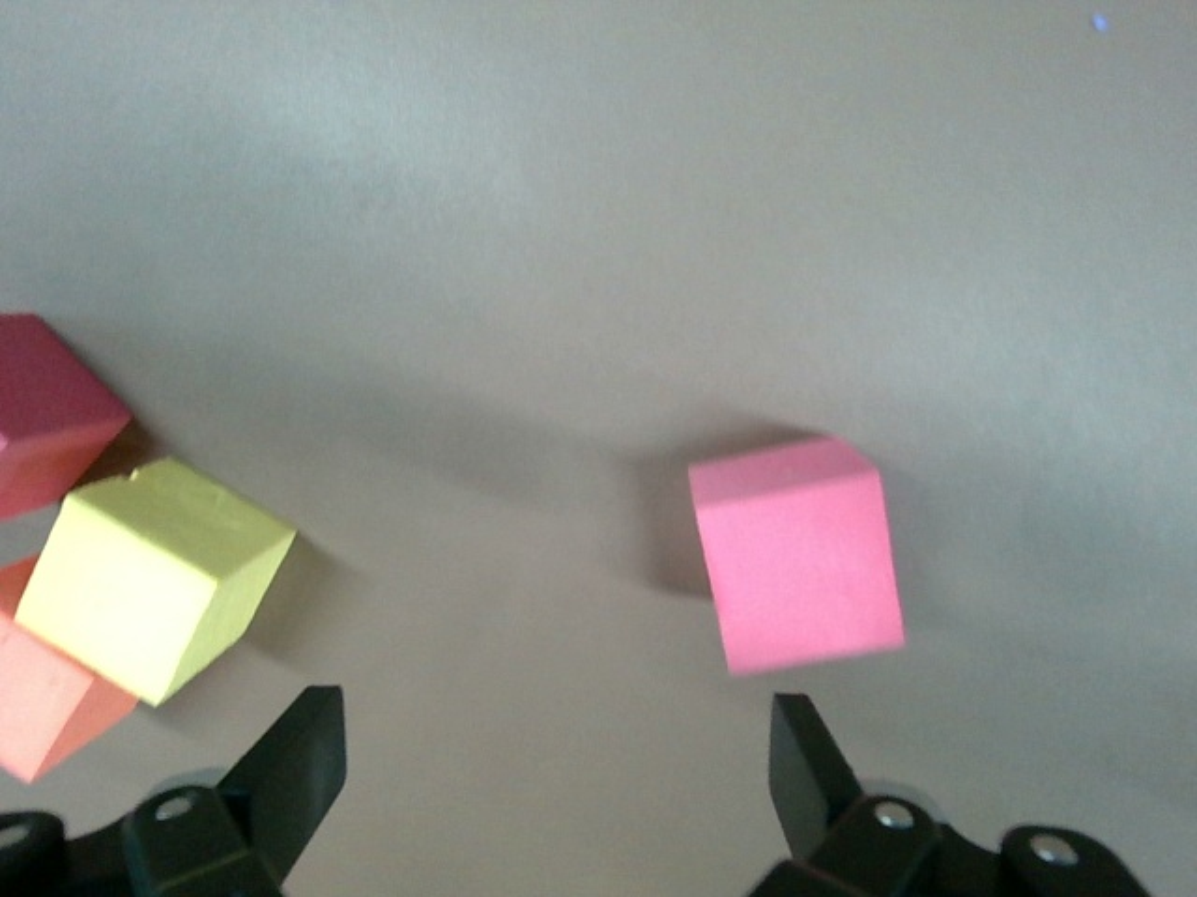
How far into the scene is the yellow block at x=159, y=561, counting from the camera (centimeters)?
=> 25.8 centimeters
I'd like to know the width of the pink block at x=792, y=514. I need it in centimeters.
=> 5.9 centimeters
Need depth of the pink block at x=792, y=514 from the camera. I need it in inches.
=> 9.2 inches
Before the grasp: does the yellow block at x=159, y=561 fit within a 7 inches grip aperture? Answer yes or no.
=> Yes
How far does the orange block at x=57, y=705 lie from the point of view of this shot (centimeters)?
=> 27.5 centimeters
